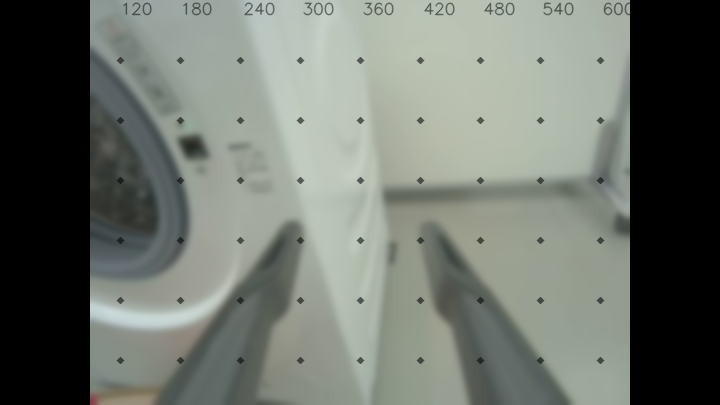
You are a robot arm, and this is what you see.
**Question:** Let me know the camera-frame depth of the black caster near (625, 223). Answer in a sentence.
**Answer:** It's roughly 738 mm from the lens.

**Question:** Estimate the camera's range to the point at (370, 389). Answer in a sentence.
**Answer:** That's 470 mm.

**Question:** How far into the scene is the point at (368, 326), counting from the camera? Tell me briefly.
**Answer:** Looks like 485 mm.

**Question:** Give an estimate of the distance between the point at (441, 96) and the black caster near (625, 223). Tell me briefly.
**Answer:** Around 549 mm, point to point.

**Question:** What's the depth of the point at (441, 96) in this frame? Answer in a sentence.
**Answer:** It's about 829 mm away.

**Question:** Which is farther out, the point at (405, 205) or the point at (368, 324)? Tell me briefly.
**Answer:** Probably the point at (405, 205).

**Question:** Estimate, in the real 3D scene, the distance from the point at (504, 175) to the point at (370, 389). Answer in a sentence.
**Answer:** My estimate is 705 mm.

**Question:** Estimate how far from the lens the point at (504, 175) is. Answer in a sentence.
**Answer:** The camera is 907 mm from the point at (504, 175).

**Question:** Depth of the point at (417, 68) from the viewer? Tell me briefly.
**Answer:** About 806 mm from the camera.

